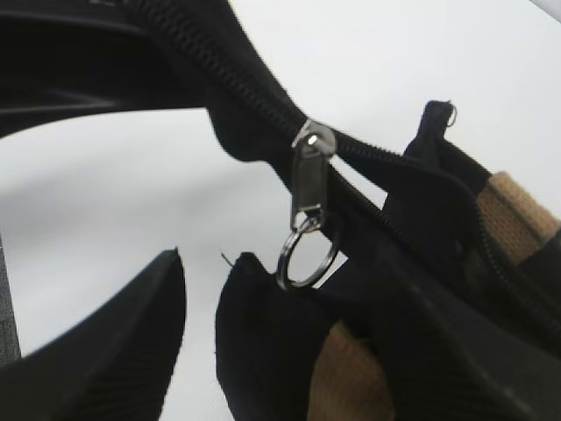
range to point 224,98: 10.9 cm
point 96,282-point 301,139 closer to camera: point 301,139
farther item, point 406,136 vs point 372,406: point 406,136
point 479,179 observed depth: 15.4 cm
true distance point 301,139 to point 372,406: 7.0 cm
